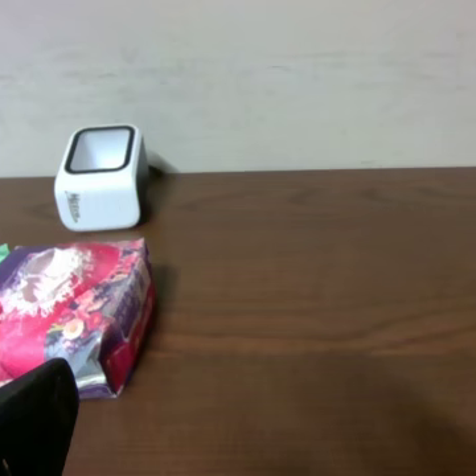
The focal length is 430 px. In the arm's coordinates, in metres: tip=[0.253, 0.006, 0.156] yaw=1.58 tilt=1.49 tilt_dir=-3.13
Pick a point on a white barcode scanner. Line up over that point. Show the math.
White barcode scanner: at (102, 175)
Where the gripper would land: below the picture
Offset right in the picture ≈ -0.203 m
Offset up in the picture ≈ 0.367 m
Picture right, in the arm's axes = (cos(yaw), sin(yaw)) = (cos(1.58), sin(1.58)) = (-0.009, 1.000)
Picture up, in the arm's axes = (-sin(yaw), cos(yaw)) = (-1.000, -0.009)
Move = offset right × picture right + offset up × picture up = -0.203 × (-0.009, 1.000) + 0.367 × (-1.000, -0.009) = (-0.365, -0.206) m
Target = tip + move = (0.253, 0.006) + (-0.365, -0.206) = (-0.112, -0.200) m
Distance to move = √((-0.365)² + (-0.206)²) = 0.419 m
Lined up before the move (within 0.02 m)? 0.419 ≥ 0.02, so no
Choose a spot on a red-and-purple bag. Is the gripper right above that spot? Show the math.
Red-and-purple bag: at (42, 317)
Where the gripper would land: below the picture
Offset right in the picture ≈ -0.161 m
Offset up in the picture ≈ 0.147 m
Picture right, in the arm's axes = (cos(yaw), sin(yaw)) = (cos(1.58), sin(1.58)) = (-0.009, 1.000)
Picture up, in the arm's axes = (-sin(yaw), cos(yaw)) = (-1.000, -0.009)
Move = offset right × picture right + offset up × picture up = -0.161 × (-0.009, 1.000) + 0.147 × (-1.000, -0.009) = (-0.146, -0.162) m
Target = tip + move = (0.253, 0.006) + (-0.146, -0.162) = (0.107, -0.156) m
Distance to move = √((-0.146)² + (-0.162)²) = 0.218 m
Lined up (within 0.02 m)? 0.218 ≥ 0.02, so no
